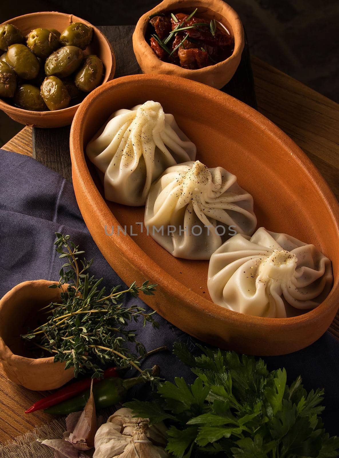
> How long is it, the khinkali dumpling at (268, 274), in cm? Tell me briefly.
9.1cm or so.
> Let's figure out how wide the thyme sprig at (90, 319) is. Use cm. Tell me briefly.
Probably around 8.7cm.
> will need to grip the green chili pepper at (100, 395), how wide is it
Use cm. Tell me briefly.
About 1.6cm, judging by the image.
